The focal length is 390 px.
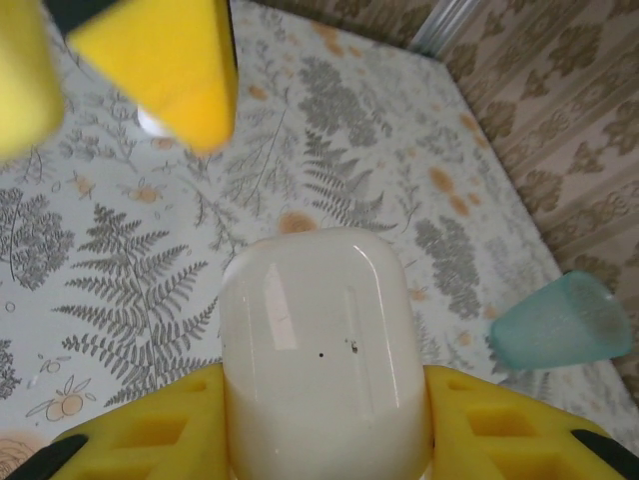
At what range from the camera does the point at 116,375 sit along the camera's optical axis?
236 millimetres

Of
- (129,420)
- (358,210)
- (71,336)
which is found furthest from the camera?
(358,210)

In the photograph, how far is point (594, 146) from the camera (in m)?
0.51

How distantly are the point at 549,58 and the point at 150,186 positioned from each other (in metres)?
0.57

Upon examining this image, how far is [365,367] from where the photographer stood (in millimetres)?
79

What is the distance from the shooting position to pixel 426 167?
50.4cm

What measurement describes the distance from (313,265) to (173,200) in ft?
0.85

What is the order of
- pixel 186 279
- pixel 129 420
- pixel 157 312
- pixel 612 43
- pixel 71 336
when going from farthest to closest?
pixel 612 43
pixel 186 279
pixel 157 312
pixel 71 336
pixel 129 420

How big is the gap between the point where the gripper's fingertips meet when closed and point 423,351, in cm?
28.1

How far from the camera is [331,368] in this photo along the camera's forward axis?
0.08 metres

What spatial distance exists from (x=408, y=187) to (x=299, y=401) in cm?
41.5

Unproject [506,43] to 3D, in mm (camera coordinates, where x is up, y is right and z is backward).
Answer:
(314, 295, -618)

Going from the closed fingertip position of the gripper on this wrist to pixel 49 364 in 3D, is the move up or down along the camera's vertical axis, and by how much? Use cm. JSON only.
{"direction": "down", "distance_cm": 3.7}

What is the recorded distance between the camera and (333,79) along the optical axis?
0.51 metres

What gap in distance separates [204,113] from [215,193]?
206 mm

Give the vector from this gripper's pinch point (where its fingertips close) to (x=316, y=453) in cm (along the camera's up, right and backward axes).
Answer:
(-0.5, -0.2, 2.0)

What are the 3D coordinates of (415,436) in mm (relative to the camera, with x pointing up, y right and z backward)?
(-39, 18, -77)

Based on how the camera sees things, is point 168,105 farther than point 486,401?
Yes

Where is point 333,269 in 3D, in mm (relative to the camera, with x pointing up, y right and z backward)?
(-7, 3, -87)

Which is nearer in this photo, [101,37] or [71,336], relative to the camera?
[101,37]

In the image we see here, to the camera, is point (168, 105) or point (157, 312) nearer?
point (168, 105)

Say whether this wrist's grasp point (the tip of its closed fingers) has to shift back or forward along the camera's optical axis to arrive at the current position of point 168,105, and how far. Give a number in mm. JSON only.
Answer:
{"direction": "forward", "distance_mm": 40}

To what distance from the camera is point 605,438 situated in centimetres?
6.0

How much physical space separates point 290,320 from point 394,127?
1.570 ft

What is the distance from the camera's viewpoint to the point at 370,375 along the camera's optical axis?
0.256ft

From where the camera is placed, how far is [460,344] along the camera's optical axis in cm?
37.6

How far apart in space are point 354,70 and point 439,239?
0.28 metres
